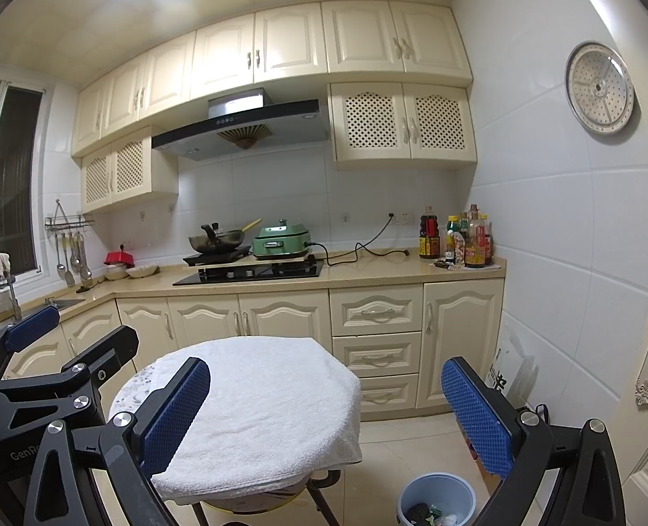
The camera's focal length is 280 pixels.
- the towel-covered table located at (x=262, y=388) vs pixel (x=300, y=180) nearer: towel-covered table located at (x=262, y=388)
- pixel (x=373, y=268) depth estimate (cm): 131.0
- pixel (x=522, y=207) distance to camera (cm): 90.5
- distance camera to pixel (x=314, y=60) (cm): 112.7
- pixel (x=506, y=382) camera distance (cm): 83.6
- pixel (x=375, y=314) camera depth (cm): 116.7
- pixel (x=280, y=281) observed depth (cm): 118.0
